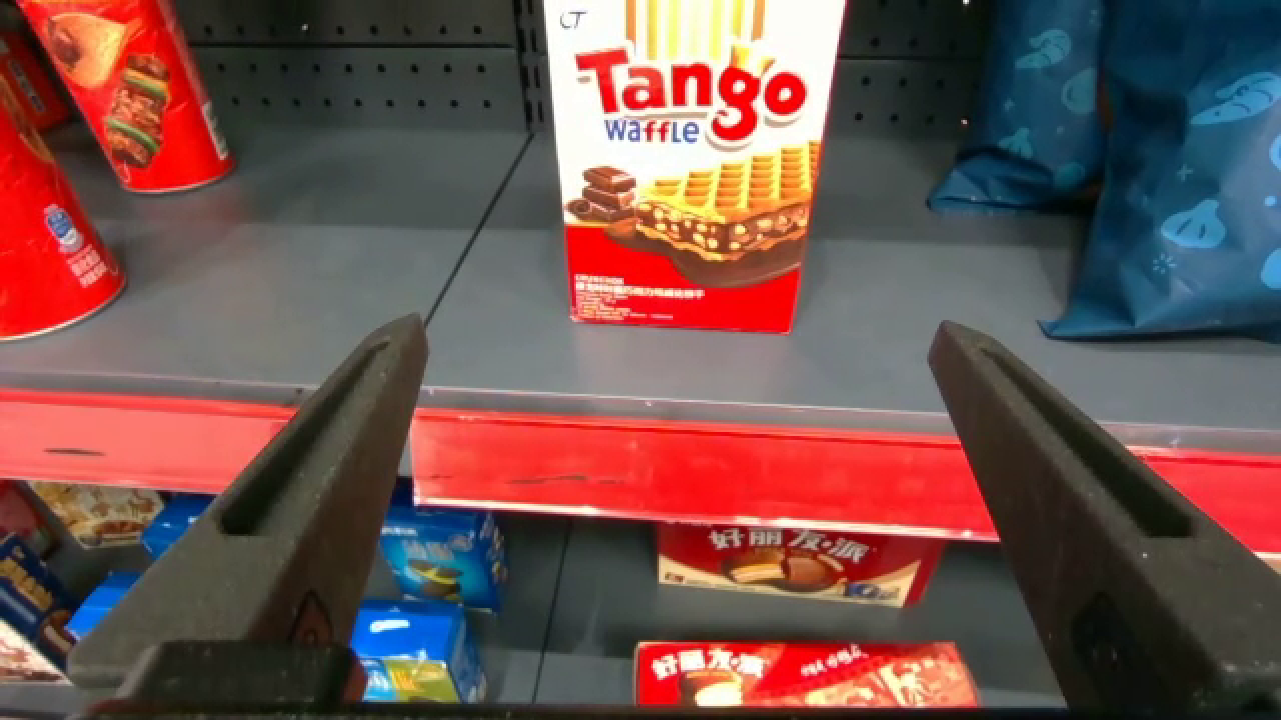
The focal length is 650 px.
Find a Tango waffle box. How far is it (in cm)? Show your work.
Position in the image: (689, 163)
Opposite edges: (559, 167), (817, 167)
Span in pixels = 817 − 559 = 258 px
Real span ≈ 10.8 cm
Depth = focal length × real span ÷ span in pixels = 650 × 10.8 ÷ 258 = 27.2 cm
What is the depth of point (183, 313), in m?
0.32
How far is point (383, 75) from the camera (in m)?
0.49
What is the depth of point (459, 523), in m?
0.56
